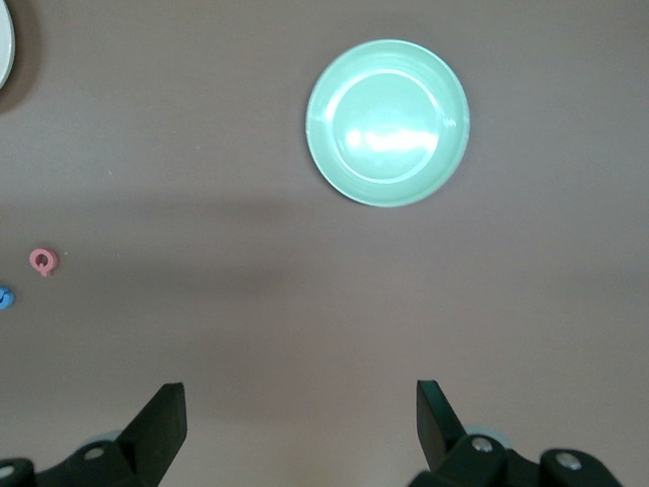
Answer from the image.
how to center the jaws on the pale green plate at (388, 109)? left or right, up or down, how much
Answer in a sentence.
In the plane normal to the approach direction, the tool must move to align with the pale green plate at (388, 109) by 9.3 cm right and 19.2 cm up.
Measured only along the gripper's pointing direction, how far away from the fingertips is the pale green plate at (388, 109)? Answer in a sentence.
The axial distance from the jaws to the pale green plate at (388, 109) is 35.6 cm.
